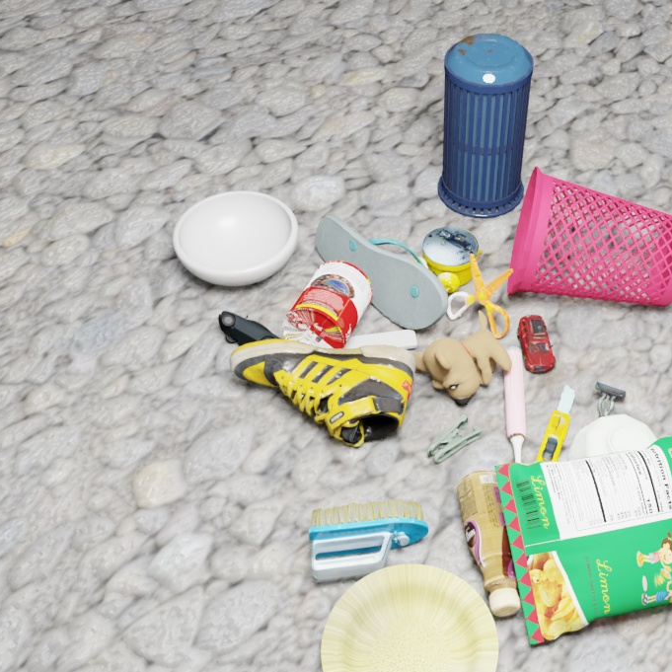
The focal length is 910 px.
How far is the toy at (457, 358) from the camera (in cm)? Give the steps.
Edges: (433, 386), (500, 342)
Actual span across the view ≈ 10.5 cm
Apparent span = √((500 − 433)² + (386 − 342)²) = 80 px
Distance = focal length × actual span / apparent span = 910 × 10.5 / 80 = 119.4 cm
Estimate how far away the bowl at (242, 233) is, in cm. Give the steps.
Edges: (172, 238), (297, 238)
Actual span across the view ≈ 18.3 cm
Apparent span = 297 − 172 = 125 px
Distance = focal length × actual span / apparent span = 910 × 18.3 / 125 = 133.2 cm
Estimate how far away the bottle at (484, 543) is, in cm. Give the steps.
Edges: (473, 472), (501, 618)
Actual span across the view ≈ 17.0 cm
Apparent span = √((501 − 473)² + (618 − 472)²) = 149 px
Distance = focal length × actual span / apparent span = 910 × 17.0 / 149 = 103.8 cm
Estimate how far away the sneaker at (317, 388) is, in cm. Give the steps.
Edges: (231, 365), (414, 378)
Actual span across the view ≈ 23.1 cm
Apparent span = √((414 − 231)² + (378 − 365)²) = 183 px
Distance = focal length × actual span / apparent span = 910 × 23.1 / 183 = 114.9 cm
